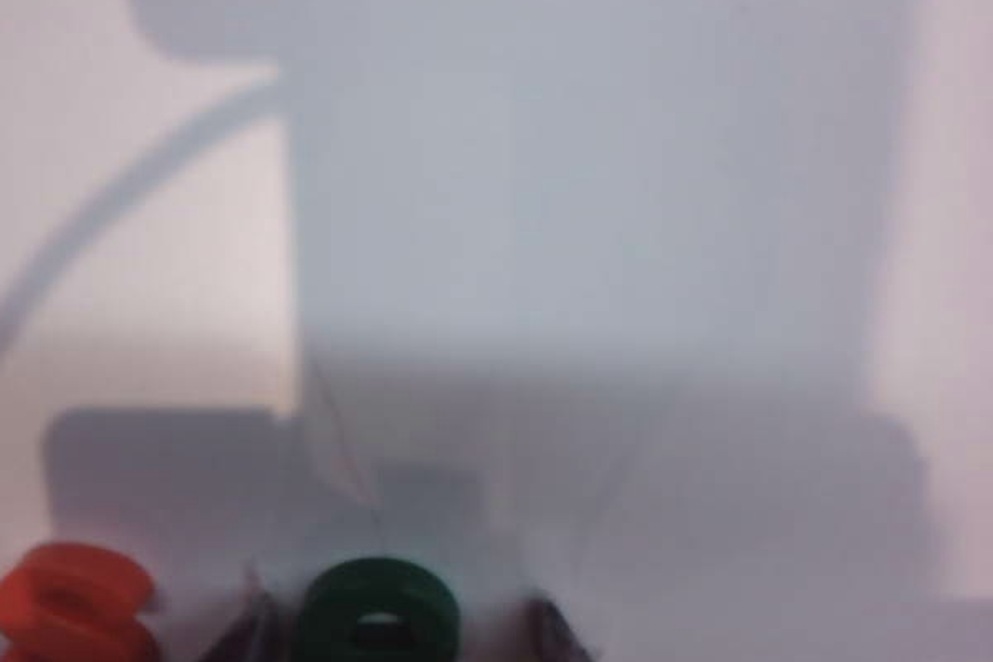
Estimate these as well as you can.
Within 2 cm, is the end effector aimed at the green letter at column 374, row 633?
yes
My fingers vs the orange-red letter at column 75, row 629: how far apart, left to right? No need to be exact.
It's 4 cm left.
